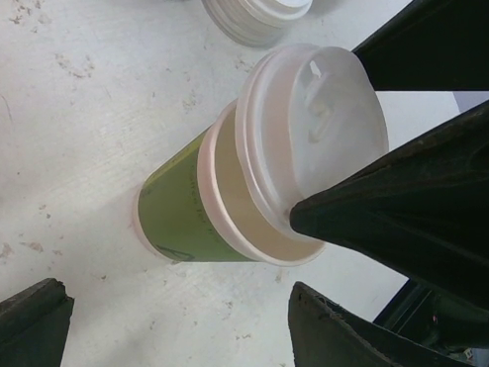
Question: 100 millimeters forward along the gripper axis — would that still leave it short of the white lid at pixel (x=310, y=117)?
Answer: no

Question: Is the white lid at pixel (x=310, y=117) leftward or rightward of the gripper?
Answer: right

